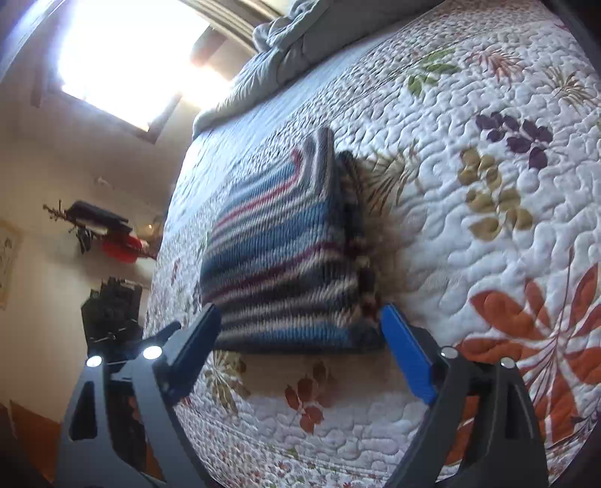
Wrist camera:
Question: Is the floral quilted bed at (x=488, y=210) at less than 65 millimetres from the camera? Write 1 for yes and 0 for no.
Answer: 0

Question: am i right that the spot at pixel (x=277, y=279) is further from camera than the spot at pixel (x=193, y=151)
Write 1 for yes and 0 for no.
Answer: 0

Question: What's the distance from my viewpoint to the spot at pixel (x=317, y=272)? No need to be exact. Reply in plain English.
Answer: Roughly 181 millimetres.

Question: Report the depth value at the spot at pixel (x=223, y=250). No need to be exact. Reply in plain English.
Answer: The camera is 267 millimetres from the spot at pixel (x=223, y=250).

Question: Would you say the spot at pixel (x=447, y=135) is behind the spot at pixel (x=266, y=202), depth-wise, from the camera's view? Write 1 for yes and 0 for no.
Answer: 0

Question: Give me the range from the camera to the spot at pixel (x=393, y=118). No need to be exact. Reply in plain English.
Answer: Depth: 243 millimetres.

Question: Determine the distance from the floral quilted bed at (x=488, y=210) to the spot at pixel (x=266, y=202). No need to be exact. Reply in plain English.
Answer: Approximately 225 millimetres.

